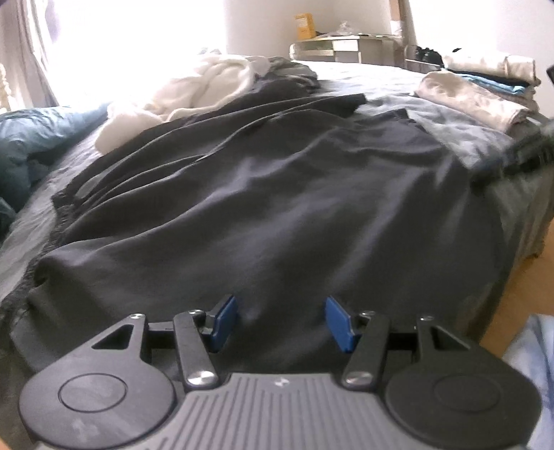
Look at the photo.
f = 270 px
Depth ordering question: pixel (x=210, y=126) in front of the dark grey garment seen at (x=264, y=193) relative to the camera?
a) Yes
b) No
b) No
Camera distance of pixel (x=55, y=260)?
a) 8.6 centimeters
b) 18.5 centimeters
b) 18.5 centimeters
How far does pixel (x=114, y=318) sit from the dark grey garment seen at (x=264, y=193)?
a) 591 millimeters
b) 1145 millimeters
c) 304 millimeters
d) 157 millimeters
d) 157 millimeters
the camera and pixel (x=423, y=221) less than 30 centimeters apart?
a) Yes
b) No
a) Yes
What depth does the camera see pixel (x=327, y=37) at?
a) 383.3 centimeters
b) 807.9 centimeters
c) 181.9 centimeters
c) 181.9 centimeters
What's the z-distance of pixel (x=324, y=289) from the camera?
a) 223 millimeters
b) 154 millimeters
b) 154 millimeters
